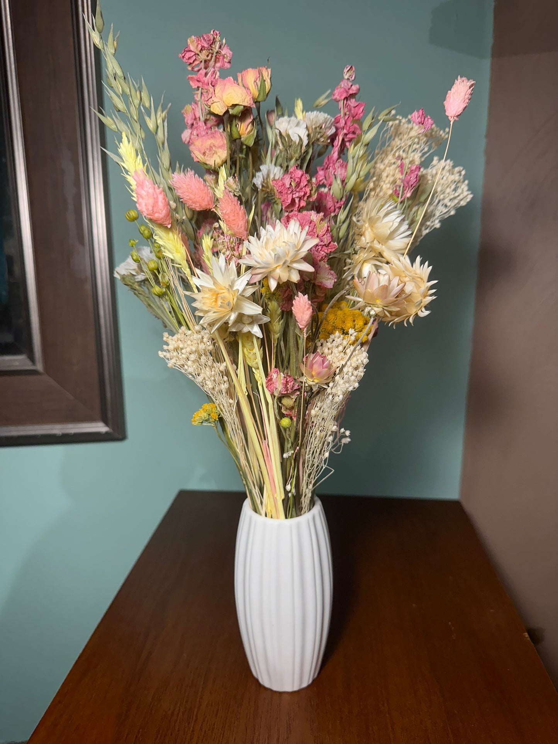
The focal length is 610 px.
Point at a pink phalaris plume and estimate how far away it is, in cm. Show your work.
Location: (151, 200)
Edge pixels: (135, 171), (167, 227)
Apparent size = √((167 − 135)² + (227 − 171)²) = 64 px
Actual size ≈ 4.2 cm
Distance from the camera = focal length × actual size / apparent size = 610 × 4.2 / 64 = 40.0 cm
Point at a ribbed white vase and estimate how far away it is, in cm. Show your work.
Location: (284, 595)
Edge pixels: (282, 519), (285, 690)
Apparent size = √((285 − 282)² + (690 − 519)²) = 171 px
Actual size ≈ 13.3 cm
Distance from the camera = focal length × actual size / apparent size = 610 × 13.3 / 171 = 47.4 cm
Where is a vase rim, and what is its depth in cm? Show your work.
Location: (282, 521)
Edge pixels: (243, 507), (321, 505)
Apparent size = √((321 − 243)² + (507 − 505)²) = 78 px
Actual size ≈ 6.5 cm
Distance from the camera = focal length × actual size / apparent size = 610 × 6.5 / 78 = 50.8 cm
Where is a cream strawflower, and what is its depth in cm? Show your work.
Location: (227, 299)
Edge pixels: (200, 272), (260, 336)
Apparent size = √((260 − 200)² + (336 − 272)²) = 88 px
Actual size ≈ 5.7 cm
Distance from the camera = focal length × actual size / apparent size = 610 × 5.7 / 88 = 39.5 cm
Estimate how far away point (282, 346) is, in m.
0.47
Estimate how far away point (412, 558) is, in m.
0.66
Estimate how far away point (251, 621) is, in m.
0.48
